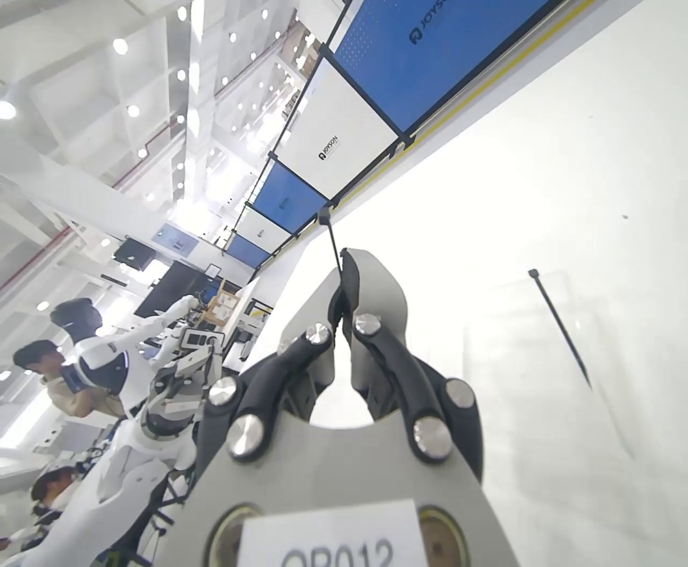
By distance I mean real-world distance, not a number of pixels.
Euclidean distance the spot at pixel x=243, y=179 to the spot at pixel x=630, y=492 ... 8.1 meters.
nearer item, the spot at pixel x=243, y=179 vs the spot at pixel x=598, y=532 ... The spot at pixel x=598, y=532.
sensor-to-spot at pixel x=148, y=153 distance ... 6.3 meters.
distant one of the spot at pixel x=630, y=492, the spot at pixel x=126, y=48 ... The spot at pixel x=126, y=48.
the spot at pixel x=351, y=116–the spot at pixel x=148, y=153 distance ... 6.8 meters.
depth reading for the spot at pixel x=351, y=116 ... 2.4 meters.
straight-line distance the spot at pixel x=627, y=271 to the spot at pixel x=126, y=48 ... 8.0 meters.
